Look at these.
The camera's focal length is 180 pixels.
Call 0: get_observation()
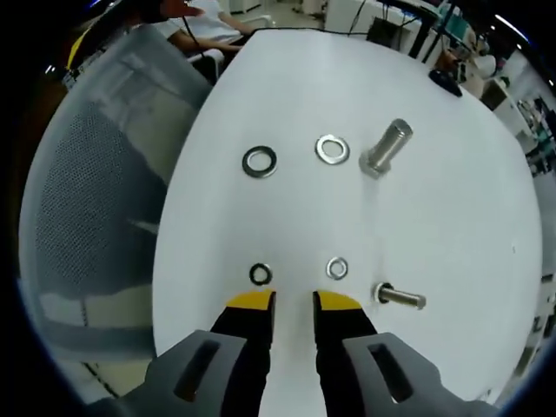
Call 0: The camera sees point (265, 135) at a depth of 17.7 cm.
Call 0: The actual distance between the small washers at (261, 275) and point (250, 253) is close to 2.0 cm.
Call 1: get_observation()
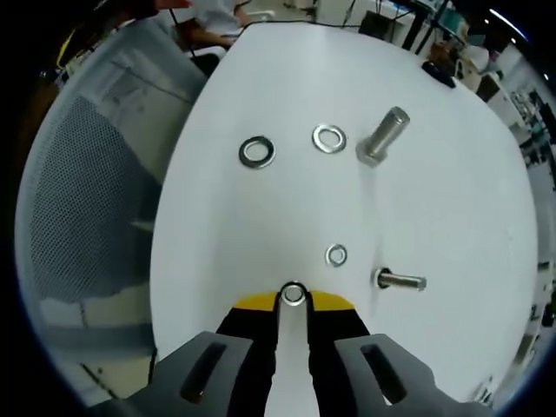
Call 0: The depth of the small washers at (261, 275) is 14.2 cm.
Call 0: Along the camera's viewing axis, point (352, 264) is 14.2 cm out.
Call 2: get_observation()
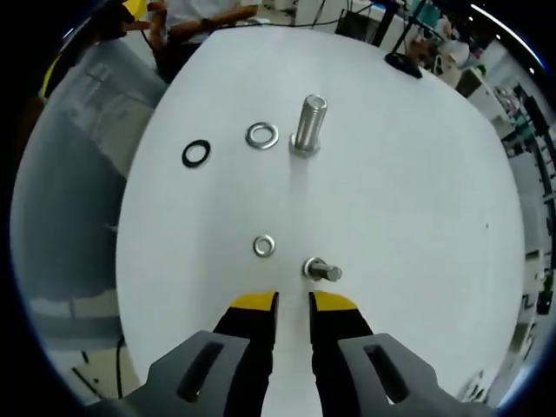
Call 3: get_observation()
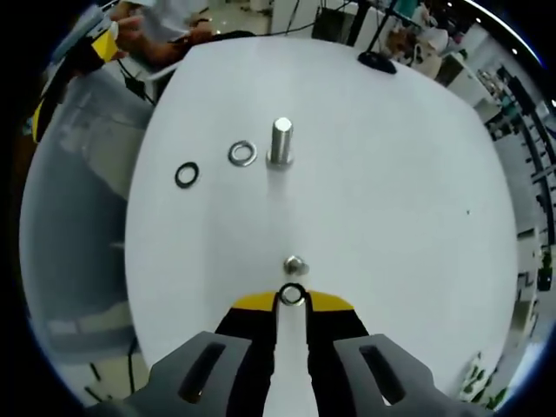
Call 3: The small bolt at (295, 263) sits 18.3 cm from the camera.
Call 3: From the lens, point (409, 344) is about 16.7 cm away.
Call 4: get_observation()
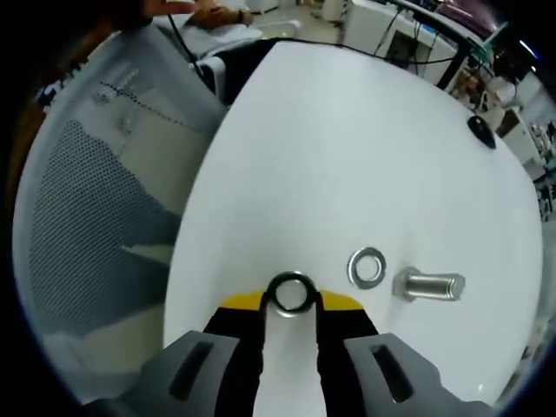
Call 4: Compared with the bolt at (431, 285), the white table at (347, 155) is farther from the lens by 7.4 cm.
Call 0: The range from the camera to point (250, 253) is 14.7 cm.
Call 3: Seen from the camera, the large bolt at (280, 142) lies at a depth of 16.2 cm.
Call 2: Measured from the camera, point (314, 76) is 21.4 cm away.
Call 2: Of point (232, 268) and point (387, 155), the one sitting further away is point (387, 155).
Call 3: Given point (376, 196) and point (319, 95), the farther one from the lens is point (319, 95).
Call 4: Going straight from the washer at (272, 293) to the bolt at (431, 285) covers 11.7 cm.
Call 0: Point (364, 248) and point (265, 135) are 14.4 cm apart.
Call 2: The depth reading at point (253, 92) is 19.7 cm.
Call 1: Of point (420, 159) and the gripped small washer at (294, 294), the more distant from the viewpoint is point (420, 159).
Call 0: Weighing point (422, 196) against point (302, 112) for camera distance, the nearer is point (422, 196).
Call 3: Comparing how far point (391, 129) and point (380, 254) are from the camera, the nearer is point (380, 254).
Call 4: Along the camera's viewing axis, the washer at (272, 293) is 12.7 cm out.
